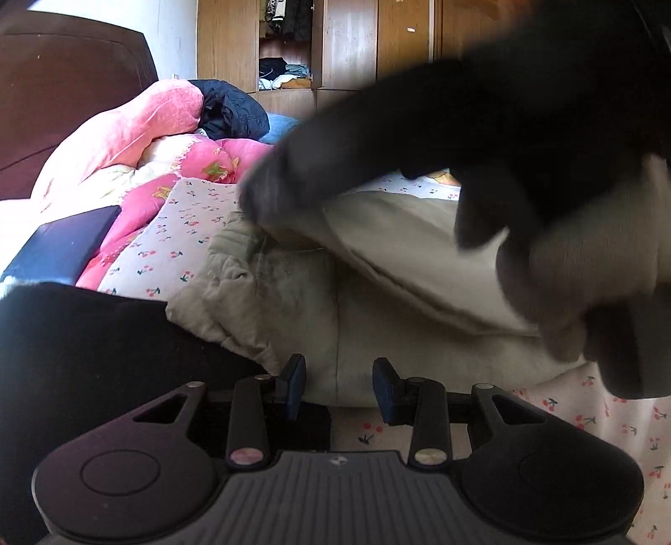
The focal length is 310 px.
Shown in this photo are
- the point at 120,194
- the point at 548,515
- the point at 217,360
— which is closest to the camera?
the point at 548,515

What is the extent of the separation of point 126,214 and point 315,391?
355mm

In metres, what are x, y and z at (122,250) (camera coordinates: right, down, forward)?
(-0.216, -0.039, 0.260)

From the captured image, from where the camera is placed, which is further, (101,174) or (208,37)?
(208,37)

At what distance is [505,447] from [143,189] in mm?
507

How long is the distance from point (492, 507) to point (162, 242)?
1.021ft

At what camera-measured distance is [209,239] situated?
27.5 centimetres

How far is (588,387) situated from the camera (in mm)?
161

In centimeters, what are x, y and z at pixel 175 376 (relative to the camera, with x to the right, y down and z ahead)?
(-7.4, 4.0, 12.6)

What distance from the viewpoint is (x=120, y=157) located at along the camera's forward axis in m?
0.43

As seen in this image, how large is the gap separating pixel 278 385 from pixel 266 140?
33.30 inches

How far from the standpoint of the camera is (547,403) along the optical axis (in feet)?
0.53

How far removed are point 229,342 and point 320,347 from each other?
47 millimetres

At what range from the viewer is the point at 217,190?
1.484ft

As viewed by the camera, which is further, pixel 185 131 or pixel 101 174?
pixel 185 131

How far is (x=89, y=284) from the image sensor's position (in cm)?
21.1

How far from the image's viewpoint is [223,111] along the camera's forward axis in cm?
66.7

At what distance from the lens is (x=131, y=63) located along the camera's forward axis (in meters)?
0.71

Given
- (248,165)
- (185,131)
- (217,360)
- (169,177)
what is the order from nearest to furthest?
(217,360), (169,177), (248,165), (185,131)

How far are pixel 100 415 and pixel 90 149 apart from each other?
1.572ft

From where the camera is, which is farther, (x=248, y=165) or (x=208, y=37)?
(x=208, y=37)

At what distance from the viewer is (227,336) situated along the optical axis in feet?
0.50

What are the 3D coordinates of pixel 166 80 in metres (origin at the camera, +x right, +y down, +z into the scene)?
(-0.379, -0.465, 0.500)
